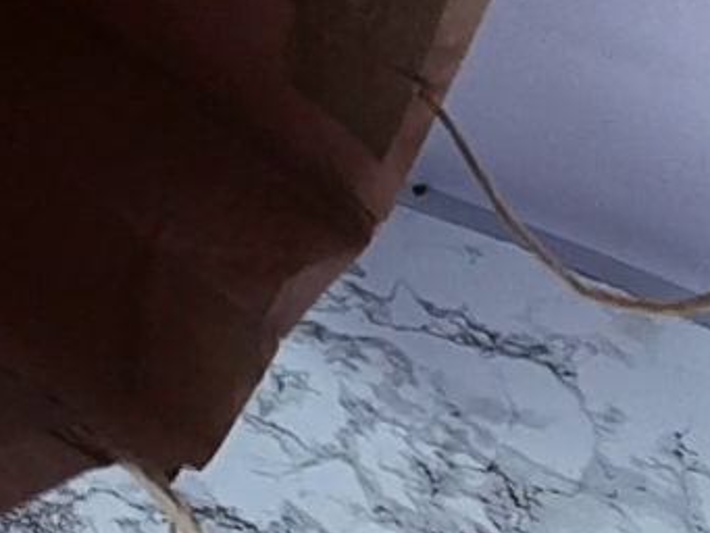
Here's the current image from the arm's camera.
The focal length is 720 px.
- Pixel (671, 273) is how far from the camera (centimeters)? Return JSON.
- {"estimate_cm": 39.7}
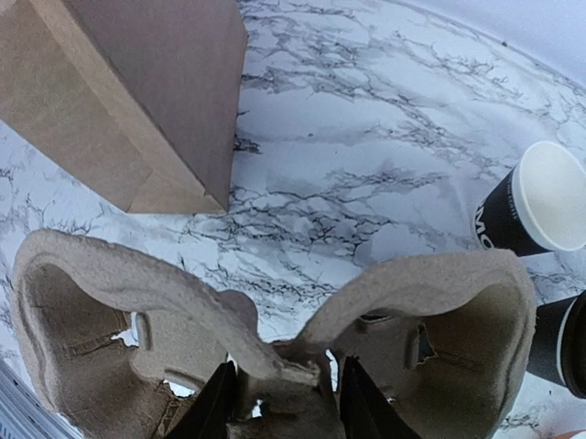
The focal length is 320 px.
- Pixel (360, 259) is how far from the camera (centimeters)? Return JSON.
- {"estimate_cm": 28.5}
